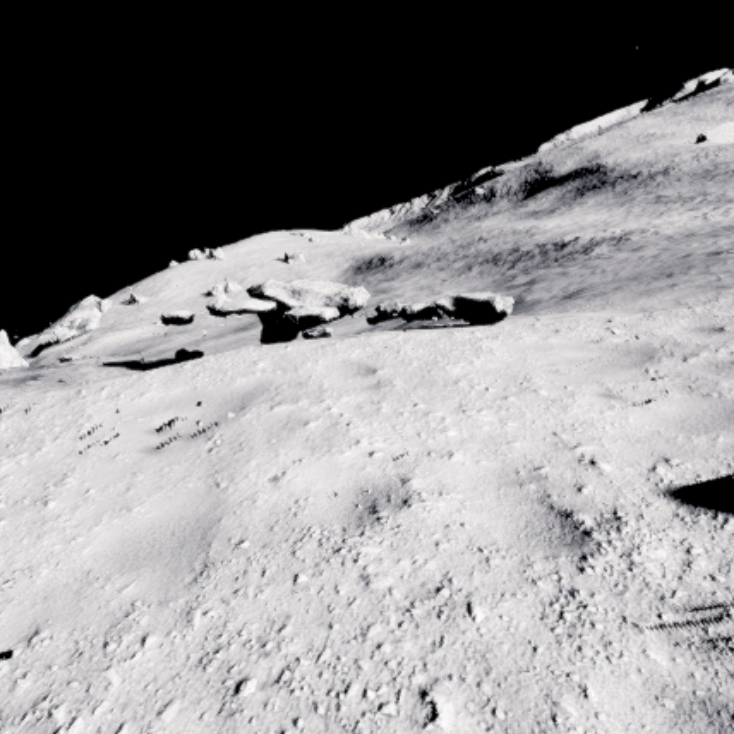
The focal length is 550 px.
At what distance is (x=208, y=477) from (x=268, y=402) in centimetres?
107

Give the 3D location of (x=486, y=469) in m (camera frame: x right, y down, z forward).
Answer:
(0.83, 0.73, 3.78)

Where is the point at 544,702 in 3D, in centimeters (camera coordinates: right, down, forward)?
(71, 136, 207)

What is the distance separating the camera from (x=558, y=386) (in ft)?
17.0

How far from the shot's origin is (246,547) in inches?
124

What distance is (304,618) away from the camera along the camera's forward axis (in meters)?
2.58

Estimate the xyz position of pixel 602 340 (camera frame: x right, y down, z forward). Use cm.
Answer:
(274, -27, 651)

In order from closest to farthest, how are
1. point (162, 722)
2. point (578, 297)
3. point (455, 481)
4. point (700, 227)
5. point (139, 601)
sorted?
point (162, 722) → point (139, 601) → point (455, 481) → point (578, 297) → point (700, 227)

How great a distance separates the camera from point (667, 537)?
121 inches

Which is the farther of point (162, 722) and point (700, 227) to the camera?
point (700, 227)

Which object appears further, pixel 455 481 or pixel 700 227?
pixel 700 227

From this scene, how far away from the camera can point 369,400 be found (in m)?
4.89

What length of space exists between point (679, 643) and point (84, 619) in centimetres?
305

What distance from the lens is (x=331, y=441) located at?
4159mm

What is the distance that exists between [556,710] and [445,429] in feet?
8.10

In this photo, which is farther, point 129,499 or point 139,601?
point 129,499

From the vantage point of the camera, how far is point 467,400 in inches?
193

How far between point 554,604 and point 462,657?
60cm

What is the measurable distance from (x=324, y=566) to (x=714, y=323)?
6293 millimetres

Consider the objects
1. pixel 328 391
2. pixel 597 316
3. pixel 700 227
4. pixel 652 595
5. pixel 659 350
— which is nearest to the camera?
pixel 652 595

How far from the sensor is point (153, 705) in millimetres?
2313

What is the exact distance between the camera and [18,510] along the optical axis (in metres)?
4.04

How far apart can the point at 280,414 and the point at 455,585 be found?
237cm
